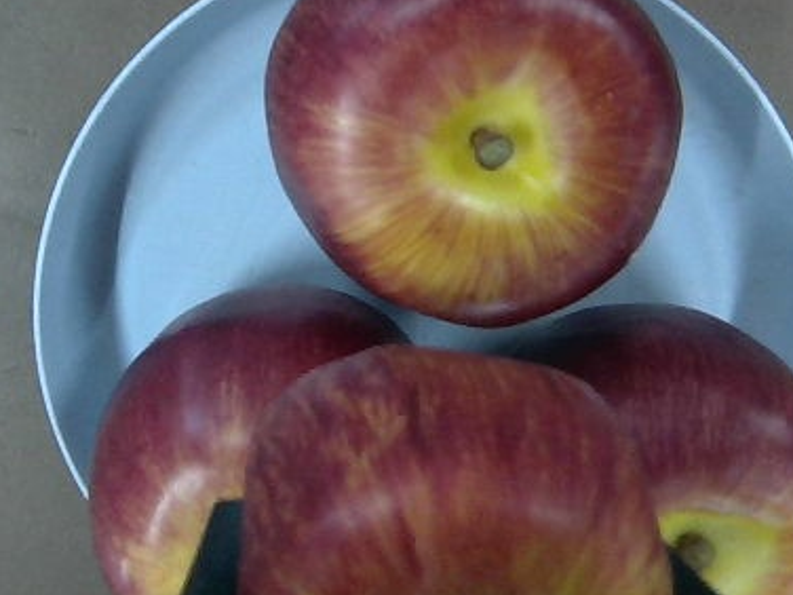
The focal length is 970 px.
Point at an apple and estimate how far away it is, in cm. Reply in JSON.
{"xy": [454, 545], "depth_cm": 11.3}
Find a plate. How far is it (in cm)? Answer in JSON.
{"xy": [171, 216], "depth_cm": 23.6}
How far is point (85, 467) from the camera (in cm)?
23.2
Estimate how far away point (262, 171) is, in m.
0.232
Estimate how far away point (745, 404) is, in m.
0.181
